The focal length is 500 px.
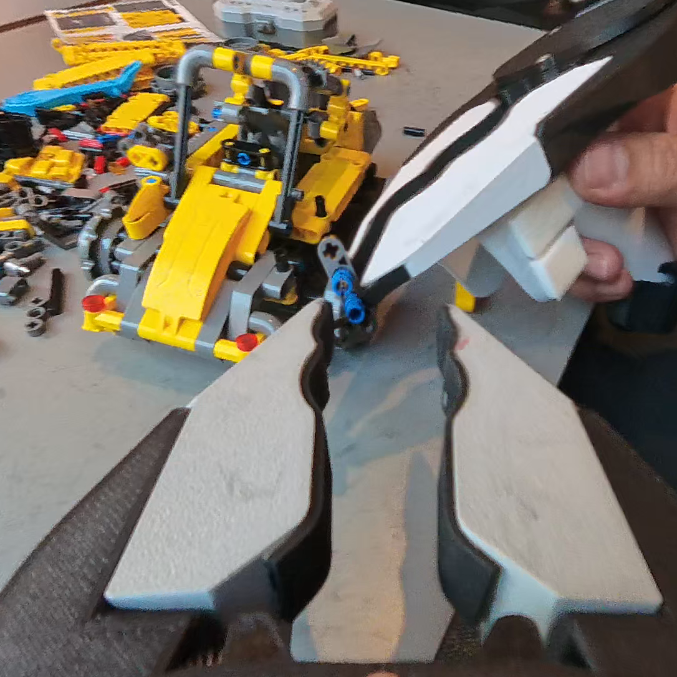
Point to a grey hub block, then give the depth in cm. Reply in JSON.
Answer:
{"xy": [275, 6], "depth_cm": 45.7}

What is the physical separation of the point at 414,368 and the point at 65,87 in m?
0.363

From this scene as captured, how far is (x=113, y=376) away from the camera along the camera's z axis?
0.218 meters

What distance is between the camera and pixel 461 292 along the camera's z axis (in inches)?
9.17

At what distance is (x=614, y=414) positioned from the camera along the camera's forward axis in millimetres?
227

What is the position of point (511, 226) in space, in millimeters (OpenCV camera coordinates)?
(54, -34, 151)

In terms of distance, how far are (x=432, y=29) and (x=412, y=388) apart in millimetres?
467

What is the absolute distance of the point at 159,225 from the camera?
223 millimetres

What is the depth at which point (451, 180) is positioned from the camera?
0.478 ft

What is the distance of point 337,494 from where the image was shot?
0.579 feet

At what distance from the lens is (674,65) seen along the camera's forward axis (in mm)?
137

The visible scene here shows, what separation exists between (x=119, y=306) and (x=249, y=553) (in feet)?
0.542

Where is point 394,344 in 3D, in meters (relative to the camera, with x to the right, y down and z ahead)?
(0.027, 0.003, 0.224)

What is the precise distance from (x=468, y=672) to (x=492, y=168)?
125 mm

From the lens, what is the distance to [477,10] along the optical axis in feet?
1.936
